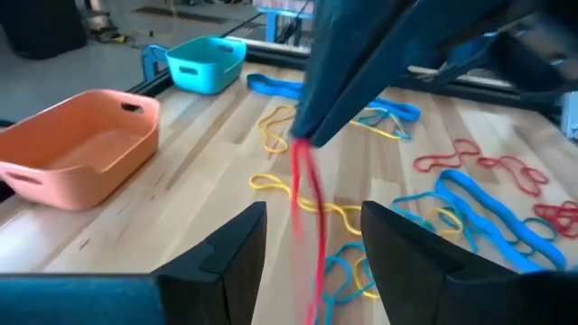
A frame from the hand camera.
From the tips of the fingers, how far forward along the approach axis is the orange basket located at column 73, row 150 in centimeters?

23.2 centimeters

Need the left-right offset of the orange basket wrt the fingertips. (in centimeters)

left: 26.9 centimeters

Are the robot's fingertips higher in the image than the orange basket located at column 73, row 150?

no

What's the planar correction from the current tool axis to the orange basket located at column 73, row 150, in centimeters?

left: 26.9 centimeters / down: 4.6 centimeters

